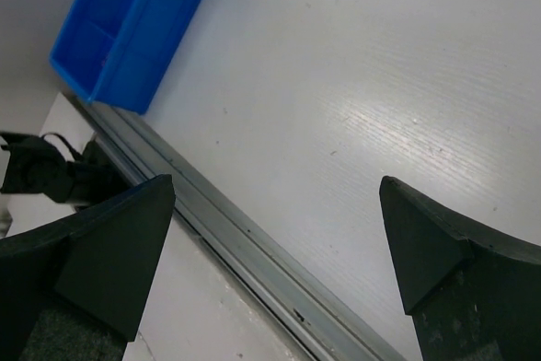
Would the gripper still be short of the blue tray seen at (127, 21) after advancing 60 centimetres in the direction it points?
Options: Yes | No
No
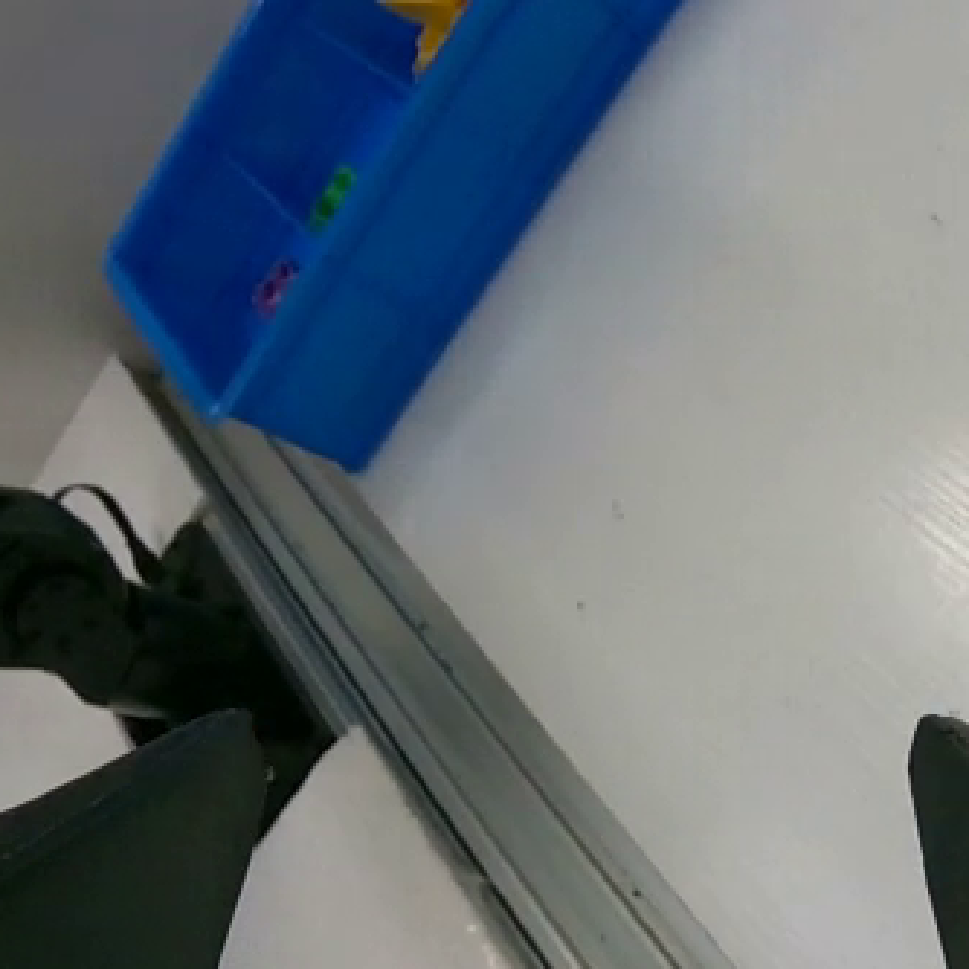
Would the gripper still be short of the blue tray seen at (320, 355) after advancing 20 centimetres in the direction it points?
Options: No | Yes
Yes
